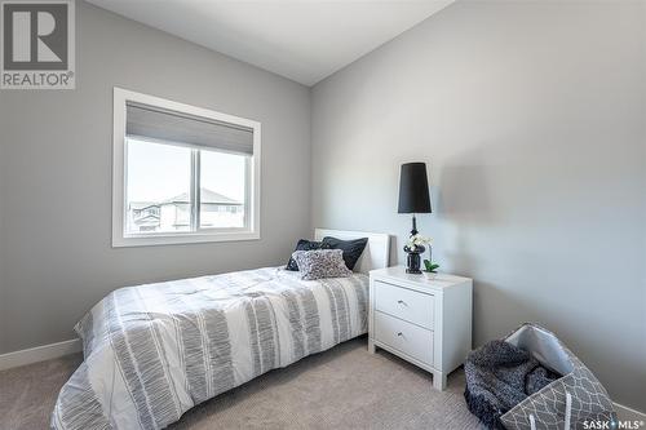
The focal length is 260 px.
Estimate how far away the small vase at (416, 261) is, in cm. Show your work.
Edges: (416, 245), (416, 274)
True span: about 22.9 cm
Span in the image = 274 - 245 = 29 px
Distance from the camera = focal length * true span / span in the image = 260 * 22.9 / 29 = 205.3 cm
